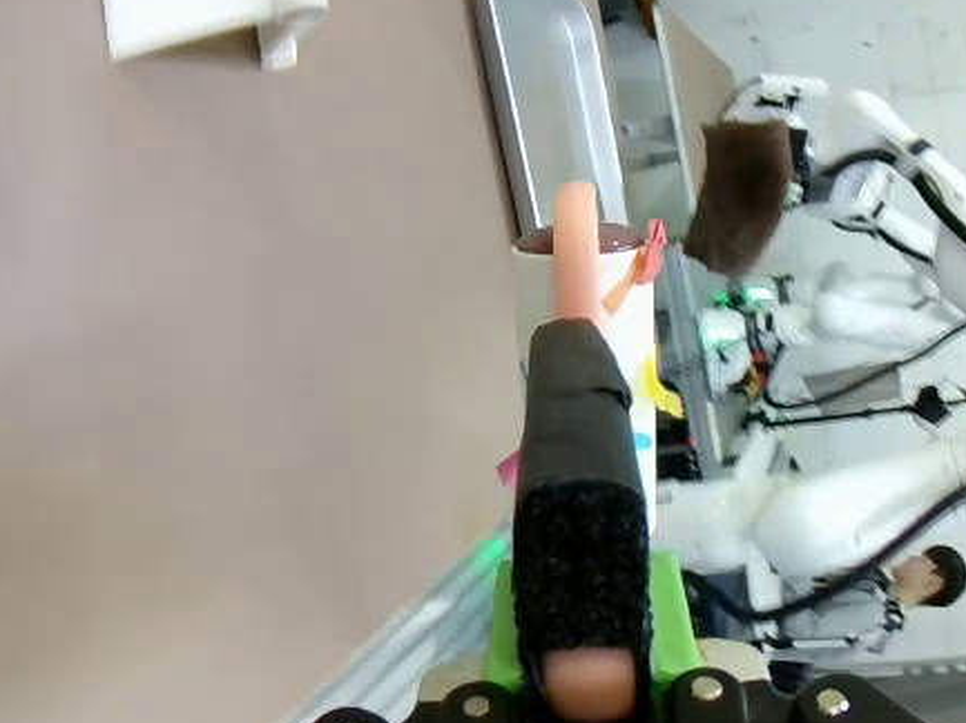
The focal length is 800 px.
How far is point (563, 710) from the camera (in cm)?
11.1
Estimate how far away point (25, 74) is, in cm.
27.5
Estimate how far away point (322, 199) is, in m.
0.481
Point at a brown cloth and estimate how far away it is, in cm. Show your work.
Location: (750, 155)
Opposite edges: (726, 275), (753, 124)
Apparent size = √((753 - 726)² + (275 - 124)²) = 153 px
True size ≈ 15.5 cm
Distance from the camera = focal length × true size / apparent size = 800 × 15.5 / 153 = 81.0 cm
